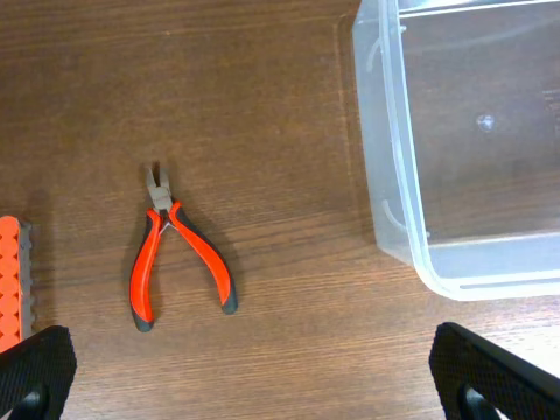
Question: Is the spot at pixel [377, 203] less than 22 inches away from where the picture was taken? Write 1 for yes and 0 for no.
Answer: 1

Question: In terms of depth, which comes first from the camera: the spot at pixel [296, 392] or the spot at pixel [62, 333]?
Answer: spot at pixel [62, 333]

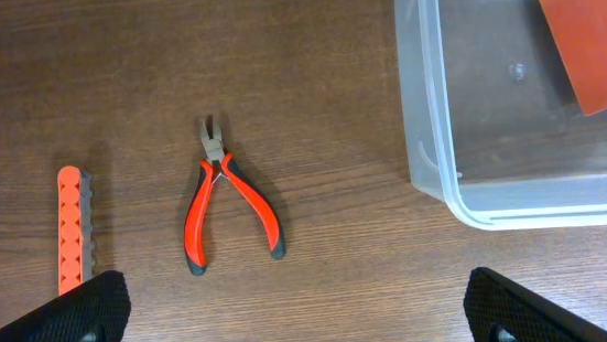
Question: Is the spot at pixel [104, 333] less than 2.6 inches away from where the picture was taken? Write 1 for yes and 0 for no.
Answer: 0

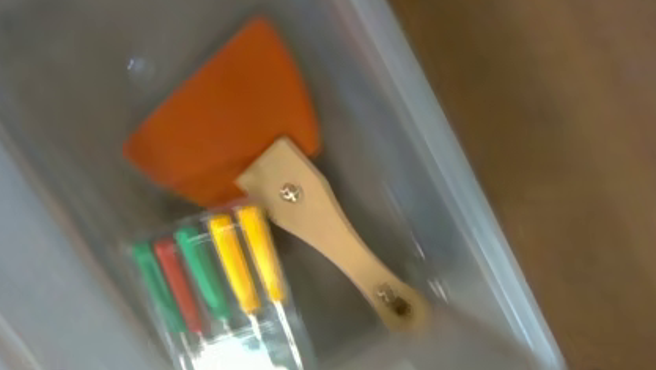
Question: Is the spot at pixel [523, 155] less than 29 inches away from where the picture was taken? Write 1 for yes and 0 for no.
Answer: 1

